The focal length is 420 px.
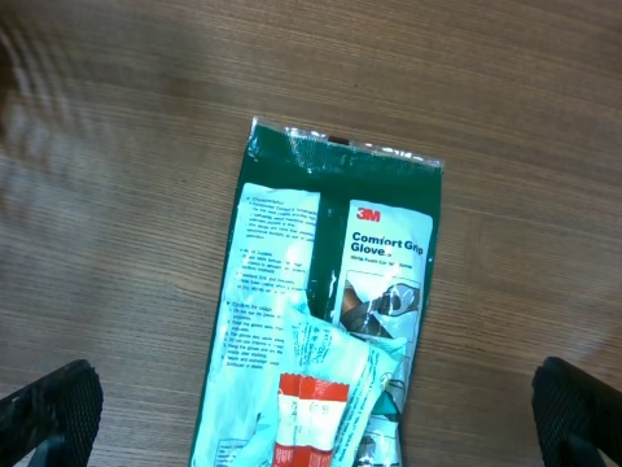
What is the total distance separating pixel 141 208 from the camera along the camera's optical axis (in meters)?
0.276

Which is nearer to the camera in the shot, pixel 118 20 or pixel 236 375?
pixel 236 375

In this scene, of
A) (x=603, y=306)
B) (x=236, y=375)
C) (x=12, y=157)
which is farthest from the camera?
(x=603, y=306)

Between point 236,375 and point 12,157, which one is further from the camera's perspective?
point 12,157

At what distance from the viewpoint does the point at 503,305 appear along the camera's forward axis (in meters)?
0.288

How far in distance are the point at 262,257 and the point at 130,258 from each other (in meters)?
0.085

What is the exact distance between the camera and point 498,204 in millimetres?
301

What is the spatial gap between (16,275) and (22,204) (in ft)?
0.148

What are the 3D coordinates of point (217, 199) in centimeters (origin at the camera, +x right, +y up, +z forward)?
(-6.2, 2.3, 28.2)

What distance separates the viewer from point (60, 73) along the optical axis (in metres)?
0.287

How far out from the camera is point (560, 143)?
12.41 inches

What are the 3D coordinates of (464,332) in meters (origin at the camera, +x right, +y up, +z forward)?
(0.105, -0.067, 0.282)

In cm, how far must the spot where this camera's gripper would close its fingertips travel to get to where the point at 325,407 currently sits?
14.4

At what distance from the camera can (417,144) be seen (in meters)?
0.303

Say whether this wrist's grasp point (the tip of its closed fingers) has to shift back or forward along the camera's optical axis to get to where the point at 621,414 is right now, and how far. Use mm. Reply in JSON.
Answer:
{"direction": "back", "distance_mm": 25}

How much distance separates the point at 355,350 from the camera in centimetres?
22.5

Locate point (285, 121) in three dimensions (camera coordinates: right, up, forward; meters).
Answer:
(-0.018, 0.079, 0.297)

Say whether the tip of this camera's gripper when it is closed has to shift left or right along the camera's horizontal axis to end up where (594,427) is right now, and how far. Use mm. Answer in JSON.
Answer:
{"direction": "right", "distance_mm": 48}

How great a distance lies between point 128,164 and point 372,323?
19.0cm

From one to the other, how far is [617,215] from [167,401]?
1.128 feet

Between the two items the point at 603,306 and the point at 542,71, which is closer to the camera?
the point at 603,306

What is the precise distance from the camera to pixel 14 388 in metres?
0.251

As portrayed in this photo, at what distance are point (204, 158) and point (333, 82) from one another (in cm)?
10.9

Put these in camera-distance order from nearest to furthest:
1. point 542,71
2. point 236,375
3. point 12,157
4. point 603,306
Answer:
1. point 236,375
2. point 12,157
3. point 603,306
4. point 542,71

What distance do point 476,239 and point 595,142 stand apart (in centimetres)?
13.1

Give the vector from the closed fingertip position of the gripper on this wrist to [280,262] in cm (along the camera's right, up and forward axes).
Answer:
(-2.1, 1.6, 17.0)

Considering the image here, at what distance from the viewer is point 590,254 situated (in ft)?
0.988
